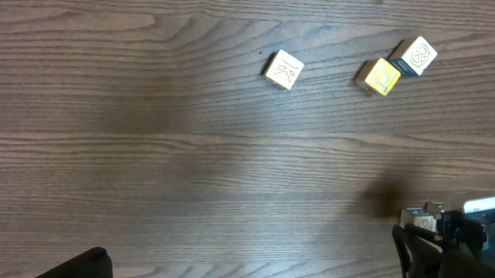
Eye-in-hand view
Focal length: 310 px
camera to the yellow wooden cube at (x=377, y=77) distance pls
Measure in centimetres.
32.7
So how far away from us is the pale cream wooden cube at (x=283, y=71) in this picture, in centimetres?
31.5
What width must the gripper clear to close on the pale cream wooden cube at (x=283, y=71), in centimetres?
3.0
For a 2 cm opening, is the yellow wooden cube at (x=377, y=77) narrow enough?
no
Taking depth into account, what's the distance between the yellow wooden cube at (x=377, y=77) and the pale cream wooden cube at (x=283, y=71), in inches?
3.9
